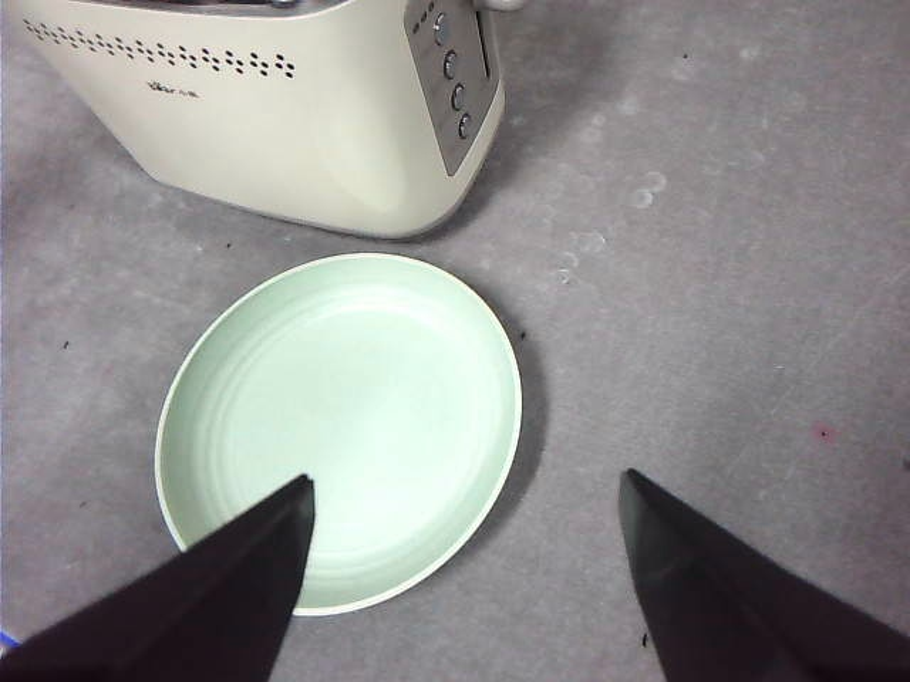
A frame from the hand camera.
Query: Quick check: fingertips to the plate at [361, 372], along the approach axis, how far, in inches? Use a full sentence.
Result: The remaining forward travel before the fingers are even with the plate at [361, 372] is 9.3in.
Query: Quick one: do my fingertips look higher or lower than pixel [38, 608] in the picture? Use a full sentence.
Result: In the picture, the fingertips appear higher than pixel [38, 608].
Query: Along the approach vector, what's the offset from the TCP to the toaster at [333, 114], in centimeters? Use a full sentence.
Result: The remaining forward travel before the fingers are even with the toaster at [333, 114] is 22.3cm.
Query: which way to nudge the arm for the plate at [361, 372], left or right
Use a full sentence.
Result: To line up with the plate at [361, 372], the gripper must shift left.
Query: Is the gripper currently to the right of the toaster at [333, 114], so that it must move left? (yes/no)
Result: yes
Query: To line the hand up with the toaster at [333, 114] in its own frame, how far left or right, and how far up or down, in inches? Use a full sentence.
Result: To line the gripper up with the toaster at [333, 114] in its own frame, it should move 2.5in left and 2.4in up.
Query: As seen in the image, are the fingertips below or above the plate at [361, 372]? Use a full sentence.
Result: In the image, the fingertips are below the plate at [361, 372].
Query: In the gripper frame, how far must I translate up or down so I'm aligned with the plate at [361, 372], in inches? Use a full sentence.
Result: The up/down move of the end effector in its own frame that lines it up with the plate at [361, 372] is 3.2in down.
